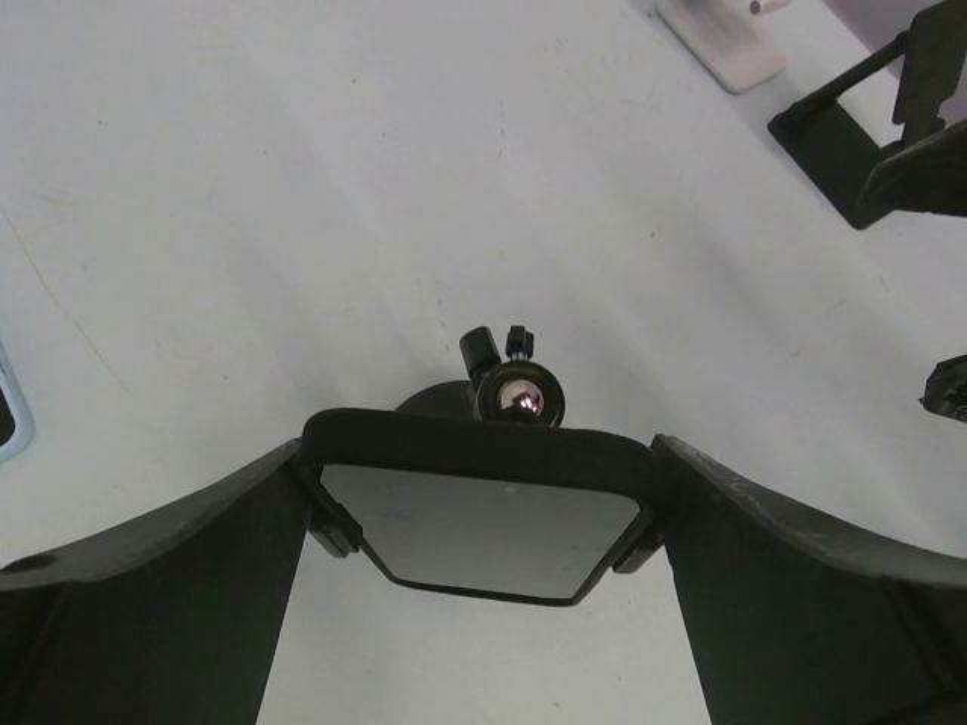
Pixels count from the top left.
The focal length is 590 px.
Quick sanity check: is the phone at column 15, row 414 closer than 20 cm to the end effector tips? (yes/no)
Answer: no
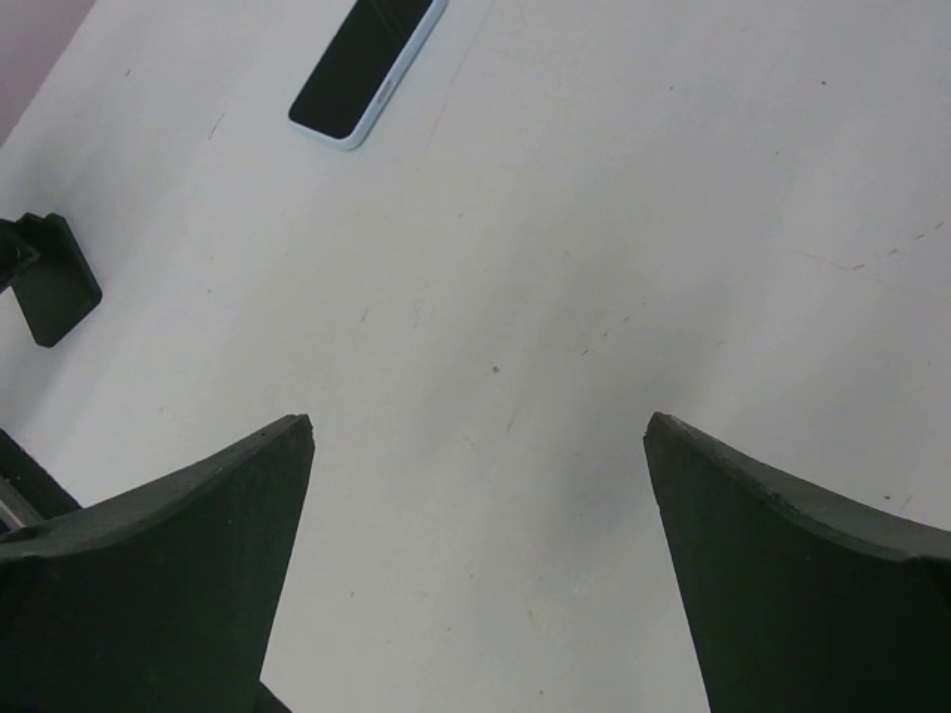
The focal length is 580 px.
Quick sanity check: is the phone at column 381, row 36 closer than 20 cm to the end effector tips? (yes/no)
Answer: no
